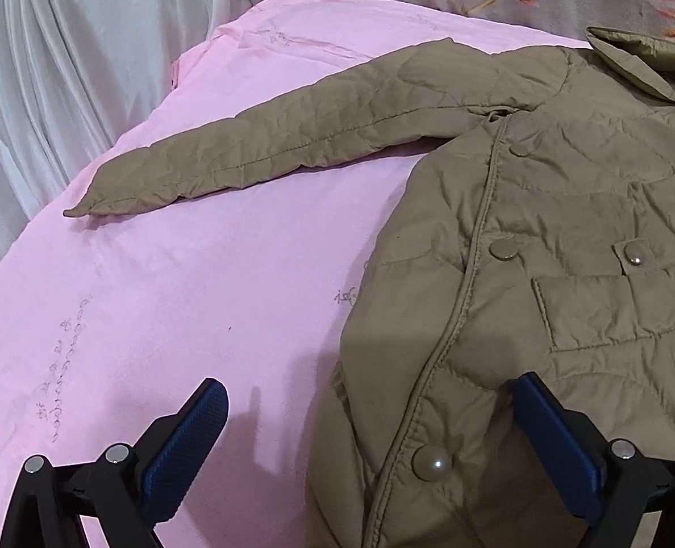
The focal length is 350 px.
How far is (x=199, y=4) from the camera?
0.418 metres

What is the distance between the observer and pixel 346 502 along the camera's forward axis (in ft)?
0.309

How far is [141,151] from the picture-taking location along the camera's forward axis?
31.6 centimetres

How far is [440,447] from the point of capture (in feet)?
0.318

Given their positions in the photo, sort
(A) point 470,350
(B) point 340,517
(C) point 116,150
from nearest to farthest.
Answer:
(B) point 340,517, (A) point 470,350, (C) point 116,150

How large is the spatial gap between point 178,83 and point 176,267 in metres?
0.397

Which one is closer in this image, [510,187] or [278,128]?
[510,187]

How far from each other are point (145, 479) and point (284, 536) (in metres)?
0.075

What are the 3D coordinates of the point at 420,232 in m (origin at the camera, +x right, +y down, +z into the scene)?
(0.036, -0.018, 0.148)

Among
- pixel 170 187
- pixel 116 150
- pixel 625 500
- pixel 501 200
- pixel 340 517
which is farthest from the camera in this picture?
pixel 116 150

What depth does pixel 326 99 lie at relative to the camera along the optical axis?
282 mm

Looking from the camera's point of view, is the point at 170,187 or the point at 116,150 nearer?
the point at 170,187

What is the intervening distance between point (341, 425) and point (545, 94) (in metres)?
0.296

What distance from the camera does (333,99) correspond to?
28.0 cm

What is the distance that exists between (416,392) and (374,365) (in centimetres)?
1.7

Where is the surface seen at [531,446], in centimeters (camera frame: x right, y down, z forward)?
(6.1, 5.5, 8.9)

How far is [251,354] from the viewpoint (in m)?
0.162

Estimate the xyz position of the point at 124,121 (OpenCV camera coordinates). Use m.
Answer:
(-0.318, -0.221, 0.410)

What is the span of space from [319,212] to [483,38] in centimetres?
36.8

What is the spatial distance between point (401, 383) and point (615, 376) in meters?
0.083

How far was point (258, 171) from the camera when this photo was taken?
250mm

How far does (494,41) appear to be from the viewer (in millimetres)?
353

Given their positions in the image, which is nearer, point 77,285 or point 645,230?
point 645,230
